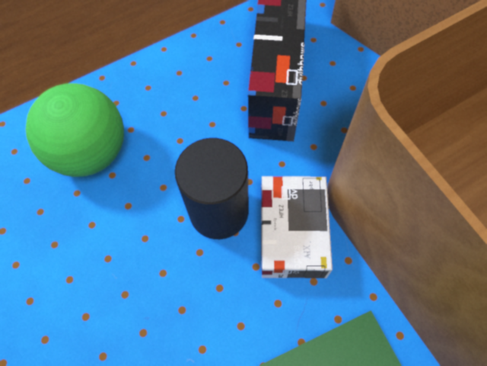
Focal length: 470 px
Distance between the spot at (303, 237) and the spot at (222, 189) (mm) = 71
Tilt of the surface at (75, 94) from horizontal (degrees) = 23
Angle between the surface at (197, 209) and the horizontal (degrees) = 90
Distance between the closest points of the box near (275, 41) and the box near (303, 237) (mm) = 42
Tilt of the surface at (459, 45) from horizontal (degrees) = 90
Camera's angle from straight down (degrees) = 24
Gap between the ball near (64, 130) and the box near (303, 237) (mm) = 104
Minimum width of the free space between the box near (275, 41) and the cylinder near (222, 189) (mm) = 43
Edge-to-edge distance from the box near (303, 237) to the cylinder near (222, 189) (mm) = 9
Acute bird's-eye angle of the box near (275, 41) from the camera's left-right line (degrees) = 85
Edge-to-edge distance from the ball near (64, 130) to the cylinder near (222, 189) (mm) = 58
